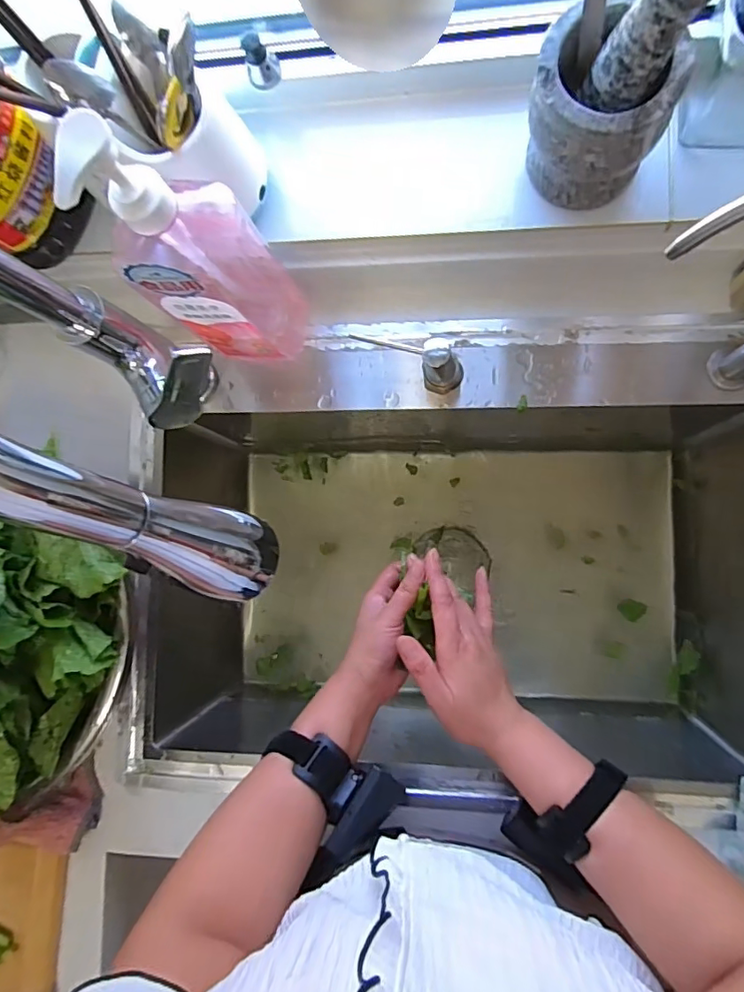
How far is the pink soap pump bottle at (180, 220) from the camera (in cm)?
43.2
